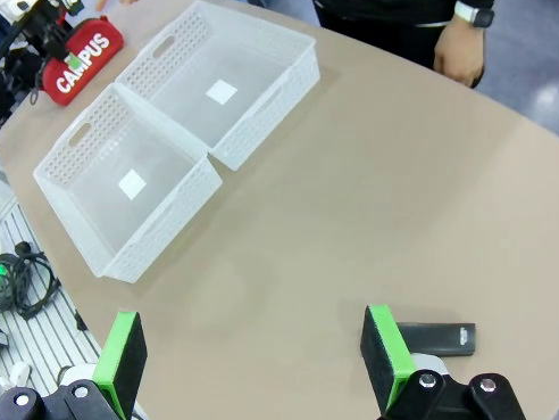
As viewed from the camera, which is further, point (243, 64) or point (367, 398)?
point (243, 64)

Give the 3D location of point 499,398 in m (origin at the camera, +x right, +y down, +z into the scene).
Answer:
(0.055, 0.047, 0.085)

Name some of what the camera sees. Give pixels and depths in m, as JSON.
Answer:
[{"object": "stapler", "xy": [436, 338], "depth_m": 0.369}]

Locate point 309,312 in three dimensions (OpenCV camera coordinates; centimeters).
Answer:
(3.5, 11.5, 45.7)

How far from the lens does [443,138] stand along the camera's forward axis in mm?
490

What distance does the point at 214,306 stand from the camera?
0.50 metres

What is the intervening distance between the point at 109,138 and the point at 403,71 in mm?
506

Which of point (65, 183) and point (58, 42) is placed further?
point (58, 42)

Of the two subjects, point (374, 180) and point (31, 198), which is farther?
point (31, 198)

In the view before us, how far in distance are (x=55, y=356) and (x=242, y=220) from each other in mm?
514

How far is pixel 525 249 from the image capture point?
402 mm

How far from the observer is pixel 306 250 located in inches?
19.26

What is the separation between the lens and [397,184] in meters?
0.49

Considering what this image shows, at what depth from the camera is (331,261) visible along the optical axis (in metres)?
0.47

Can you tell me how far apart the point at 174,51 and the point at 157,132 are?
0.16 m

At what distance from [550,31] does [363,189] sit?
1.74 meters

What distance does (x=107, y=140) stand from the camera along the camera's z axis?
0.69 metres

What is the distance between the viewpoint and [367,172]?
50.6 centimetres
